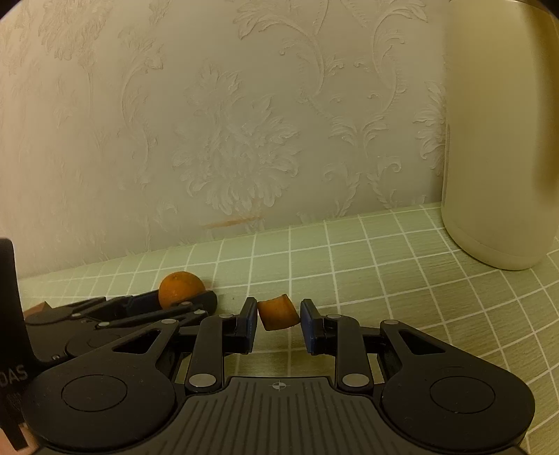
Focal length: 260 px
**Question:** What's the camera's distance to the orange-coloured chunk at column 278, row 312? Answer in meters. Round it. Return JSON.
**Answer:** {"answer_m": 0.13}

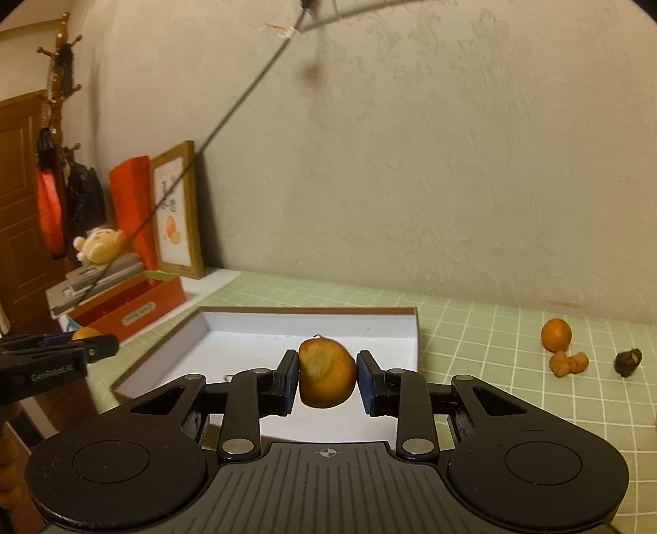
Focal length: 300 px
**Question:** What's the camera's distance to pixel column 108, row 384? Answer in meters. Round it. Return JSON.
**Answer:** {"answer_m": 0.35}

